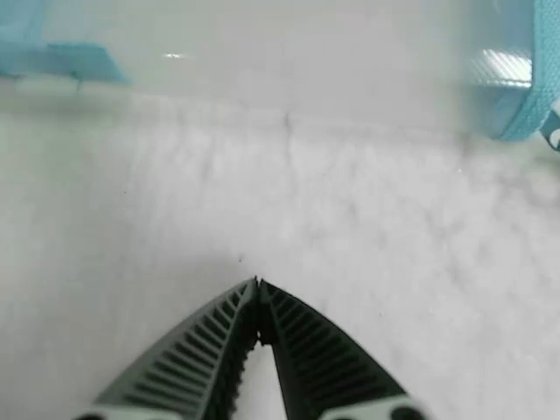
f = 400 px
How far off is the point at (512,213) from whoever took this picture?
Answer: About 15.6cm
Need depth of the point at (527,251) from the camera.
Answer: About 15.3cm
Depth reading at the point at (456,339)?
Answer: About 15.0cm
